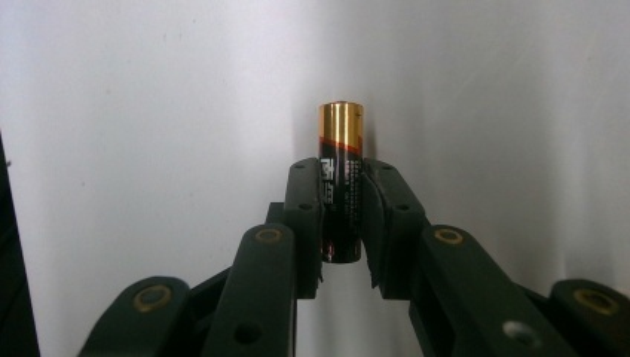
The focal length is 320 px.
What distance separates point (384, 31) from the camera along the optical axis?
4.78 inches

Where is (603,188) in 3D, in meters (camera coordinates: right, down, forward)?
(0.110, 0.004, 0.122)

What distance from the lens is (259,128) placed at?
124 millimetres

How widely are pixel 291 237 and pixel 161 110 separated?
8.6cm

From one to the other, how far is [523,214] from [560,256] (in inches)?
0.85

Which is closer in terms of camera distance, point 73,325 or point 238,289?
point 238,289

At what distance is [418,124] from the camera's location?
0.401 feet

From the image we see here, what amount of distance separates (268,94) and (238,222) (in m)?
0.050

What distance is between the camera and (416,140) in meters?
0.123

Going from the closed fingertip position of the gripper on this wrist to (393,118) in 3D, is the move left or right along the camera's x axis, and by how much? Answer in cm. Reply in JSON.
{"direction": "right", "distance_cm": 2.1}

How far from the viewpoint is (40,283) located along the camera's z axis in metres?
0.129

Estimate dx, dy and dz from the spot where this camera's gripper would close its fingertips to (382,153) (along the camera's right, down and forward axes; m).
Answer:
(0.017, -0.016, 0.010)

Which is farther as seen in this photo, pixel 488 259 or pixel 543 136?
pixel 543 136

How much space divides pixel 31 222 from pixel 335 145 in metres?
0.128

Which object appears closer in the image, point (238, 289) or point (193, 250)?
point (238, 289)

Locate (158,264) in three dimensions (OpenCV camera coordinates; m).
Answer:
(-0.062, 0.034, 0.127)

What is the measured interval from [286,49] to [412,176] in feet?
0.223

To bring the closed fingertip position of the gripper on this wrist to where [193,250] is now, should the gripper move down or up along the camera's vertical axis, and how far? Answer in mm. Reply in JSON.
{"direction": "down", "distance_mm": 22}

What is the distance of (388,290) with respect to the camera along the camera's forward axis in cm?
7.9

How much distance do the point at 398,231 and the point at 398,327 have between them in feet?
0.234

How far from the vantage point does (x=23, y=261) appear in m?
0.129

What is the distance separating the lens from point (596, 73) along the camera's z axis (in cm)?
12.0

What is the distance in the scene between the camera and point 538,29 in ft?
0.394

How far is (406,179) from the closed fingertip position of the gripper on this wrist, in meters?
0.029

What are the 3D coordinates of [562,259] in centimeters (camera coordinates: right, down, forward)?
(9.5, 3.1, 12.3)
